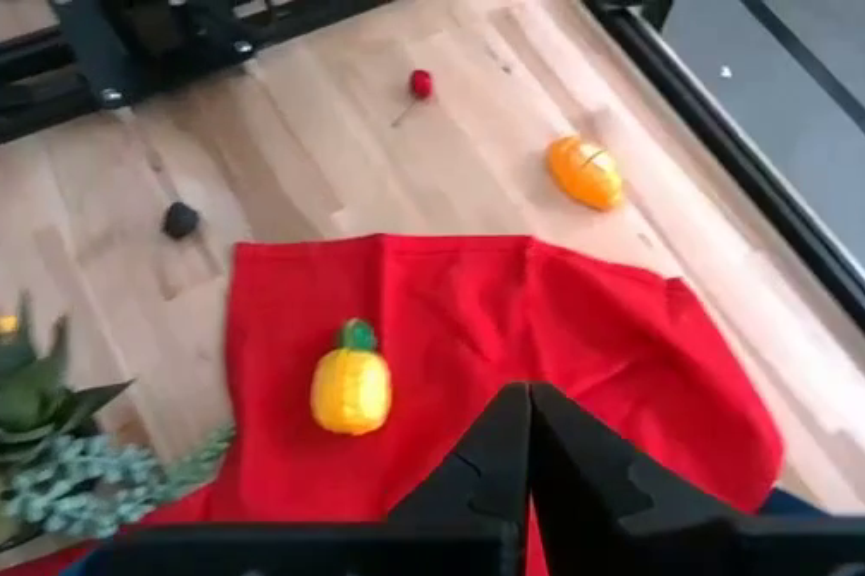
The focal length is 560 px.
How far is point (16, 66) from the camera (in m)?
0.429
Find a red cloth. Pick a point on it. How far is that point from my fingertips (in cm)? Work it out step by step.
Where the fingertips would meet: at (534, 403), depth ≈ 10.9 cm
Red cloth: at (495, 311), depth ≈ 41.6 cm
Forward = object depth − fingertip depth = 41.6 − 10.9 = 30.7 cm
Right of the fingertips ≈ 0.0 cm
Down from the fingertips ≈ -1.7 cm
Distance = √(forward² + right² + down²) = √(30.7² + 0.0² + (-1.7)²) = 30.7 cm
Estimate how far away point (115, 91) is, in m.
0.421
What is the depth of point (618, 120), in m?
0.498
